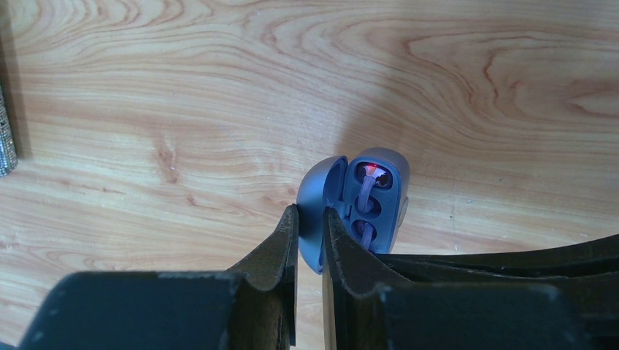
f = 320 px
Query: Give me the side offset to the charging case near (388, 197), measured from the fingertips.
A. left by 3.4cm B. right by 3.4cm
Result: B
